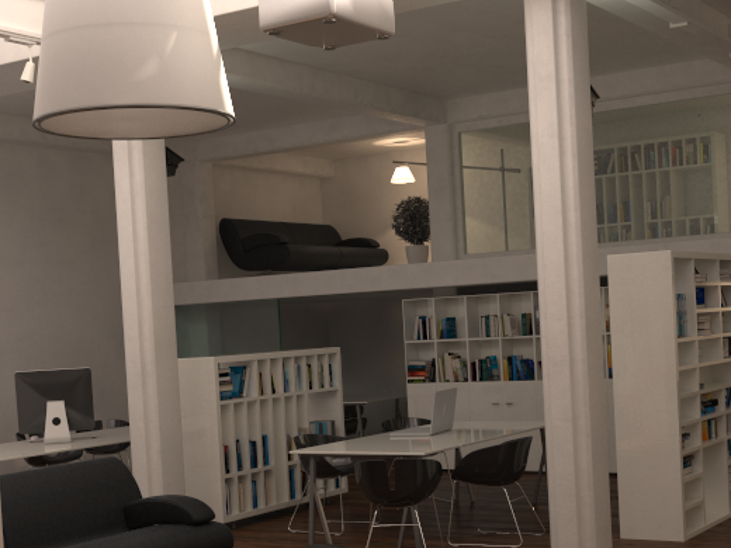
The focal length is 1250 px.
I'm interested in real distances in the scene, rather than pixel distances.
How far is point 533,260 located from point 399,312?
711 centimetres

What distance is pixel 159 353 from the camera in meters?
12.8

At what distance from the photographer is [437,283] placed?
17.2m

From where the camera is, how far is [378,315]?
2353 centimetres

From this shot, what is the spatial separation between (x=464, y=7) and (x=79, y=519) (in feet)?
20.9

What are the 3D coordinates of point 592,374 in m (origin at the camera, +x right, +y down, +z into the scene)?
(1.88, 0.83, 10.22)

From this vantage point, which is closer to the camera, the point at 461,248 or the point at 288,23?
the point at 288,23

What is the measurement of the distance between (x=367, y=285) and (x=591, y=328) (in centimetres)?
784

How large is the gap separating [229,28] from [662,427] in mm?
5500

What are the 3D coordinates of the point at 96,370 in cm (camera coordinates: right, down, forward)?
(-409, 147, 1904)

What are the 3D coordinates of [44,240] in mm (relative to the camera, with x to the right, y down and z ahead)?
(-4674, -468, 18410)

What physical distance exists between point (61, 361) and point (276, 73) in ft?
20.3

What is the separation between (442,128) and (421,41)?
13.0 feet

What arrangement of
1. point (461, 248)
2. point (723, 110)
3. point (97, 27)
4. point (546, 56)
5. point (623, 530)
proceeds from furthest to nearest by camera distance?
point (461, 248) > point (723, 110) > point (623, 530) > point (546, 56) > point (97, 27)

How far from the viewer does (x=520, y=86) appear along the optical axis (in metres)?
17.4

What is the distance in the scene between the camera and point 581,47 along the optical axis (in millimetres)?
10403

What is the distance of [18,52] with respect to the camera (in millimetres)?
12728

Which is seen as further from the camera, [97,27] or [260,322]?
[260,322]

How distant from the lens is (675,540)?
1137 cm

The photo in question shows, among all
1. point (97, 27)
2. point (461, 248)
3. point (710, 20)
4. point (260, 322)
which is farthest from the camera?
point (260, 322)

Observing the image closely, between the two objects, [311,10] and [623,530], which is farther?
[623,530]

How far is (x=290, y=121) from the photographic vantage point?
1934cm

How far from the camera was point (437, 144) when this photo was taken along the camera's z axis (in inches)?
719
